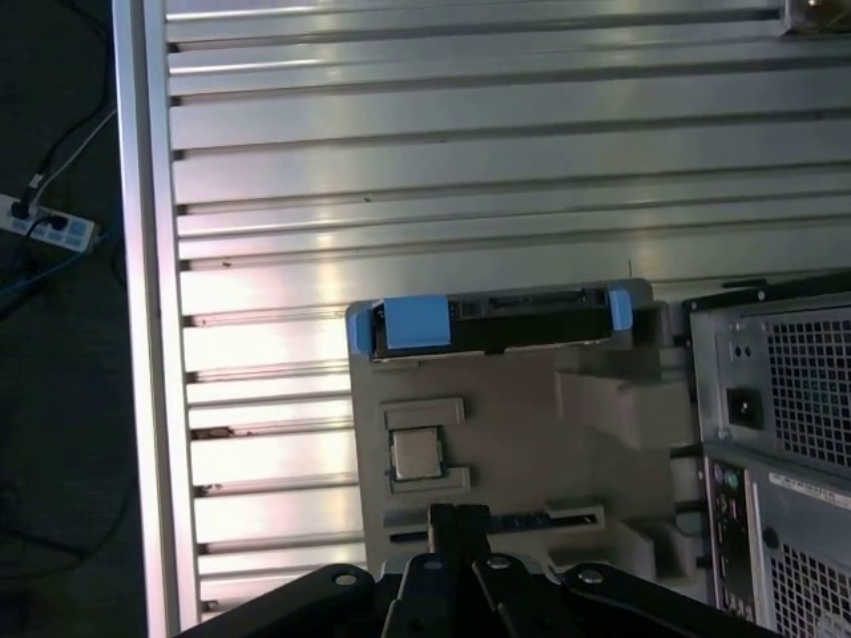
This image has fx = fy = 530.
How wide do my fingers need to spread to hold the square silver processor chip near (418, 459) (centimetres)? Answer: 3.3 cm
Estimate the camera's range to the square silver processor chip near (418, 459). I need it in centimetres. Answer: 35.3 cm
